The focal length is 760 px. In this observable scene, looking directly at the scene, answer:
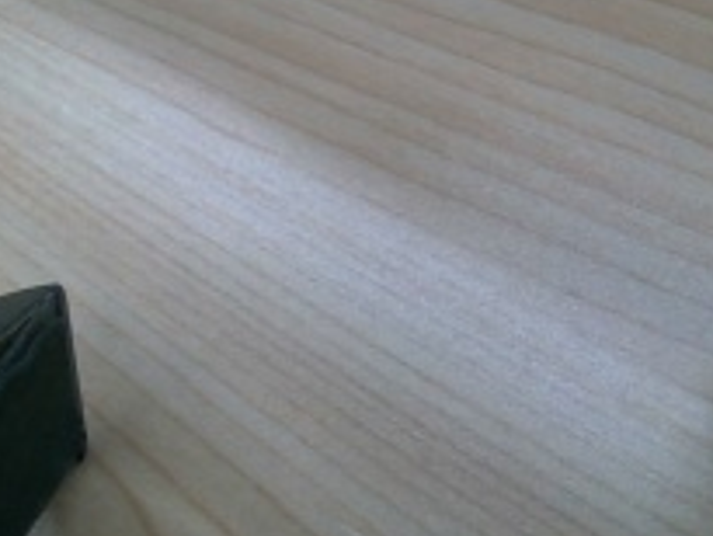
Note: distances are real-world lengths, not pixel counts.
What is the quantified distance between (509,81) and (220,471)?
74 millimetres

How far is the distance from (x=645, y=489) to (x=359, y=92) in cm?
7.2

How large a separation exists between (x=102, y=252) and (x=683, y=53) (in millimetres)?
98

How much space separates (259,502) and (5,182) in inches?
2.47

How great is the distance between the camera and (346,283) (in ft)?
0.355

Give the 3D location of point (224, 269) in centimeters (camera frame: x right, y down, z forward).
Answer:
(-1.9, 0.0, 11.0)

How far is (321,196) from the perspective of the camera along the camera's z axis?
0.114 metres

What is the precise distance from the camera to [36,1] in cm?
13.2

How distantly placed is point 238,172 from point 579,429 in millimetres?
62

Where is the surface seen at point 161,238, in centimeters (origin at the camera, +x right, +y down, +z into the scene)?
(-2.8, -0.4, 11.2)

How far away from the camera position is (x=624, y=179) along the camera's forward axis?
0.374ft

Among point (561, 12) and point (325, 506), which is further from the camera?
point (561, 12)

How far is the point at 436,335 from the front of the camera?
0.105m

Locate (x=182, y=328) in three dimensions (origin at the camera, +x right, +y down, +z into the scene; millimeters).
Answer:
(-24, 8, 106)

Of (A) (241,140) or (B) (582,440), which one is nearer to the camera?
(B) (582,440)

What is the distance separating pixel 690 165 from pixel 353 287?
0.183 ft

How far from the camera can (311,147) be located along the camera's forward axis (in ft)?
0.386

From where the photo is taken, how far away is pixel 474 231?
0.364 ft

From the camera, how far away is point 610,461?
0.097 meters

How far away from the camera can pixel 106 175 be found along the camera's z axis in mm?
117

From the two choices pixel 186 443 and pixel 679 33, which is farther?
pixel 679 33
